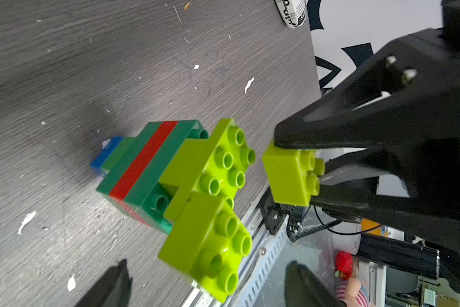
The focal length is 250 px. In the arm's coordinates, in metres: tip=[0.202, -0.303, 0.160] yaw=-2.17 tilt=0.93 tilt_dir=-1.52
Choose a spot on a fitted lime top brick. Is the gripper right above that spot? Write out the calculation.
Fitted lime top brick: pixel (206, 249)
Going straight down, the gripper lands at: (203, 280)
Gap right in the image ≈ 0.002 m
Gap up in the image ≈ 0.010 m
Image right, in the arm's axes = (cos(yaw), sin(yaw)) = (cos(-2.17), sin(-2.17)) = (-0.564, -0.826)
Image up, in the arm's axes = (-sin(yaw), cos(yaw)) = (0.826, -0.564)
Move = gap right × image right + gap up × image up = 0.002 × (-0.564, -0.826) + 0.010 × (0.826, -0.564) = (0.007, -0.007) m
New position = tip + move = (0.202, -0.303) + (0.007, -0.007) = (0.209, -0.310) m
Distance to move = √(0.007² + (-0.007)²) = 0.010 m
Lined up (within 0.02 m)? 0.010 < 0.02, so yes
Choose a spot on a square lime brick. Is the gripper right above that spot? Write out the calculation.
Square lime brick: pixel (290, 172)
Going straight down, the gripper lands at: (203, 280)
Gap right in the image ≈ 0.053 m
Gap up in the image ≈ 0.035 m
Image right, in the arm's axes = (cos(yaw), sin(yaw)) = (cos(-2.17), sin(-2.17)) = (-0.564, -0.826)
Image up, in the arm's axes = (-sin(yaw), cos(yaw)) = (0.826, -0.564)
Move = gap right × image right + gap up × image up = 0.053 × (-0.564, -0.826) + 0.035 × (0.826, -0.564) = (-0.001, -0.064) m
New position = tip + move = (0.202, -0.303) + (-0.001, -0.064) = (0.201, -0.367) m
Distance to move = √((-0.001)² + (-0.064)²) = 0.064 m
Lined up (within 0.02 m)? 0.064 ≥ 0.02, so no
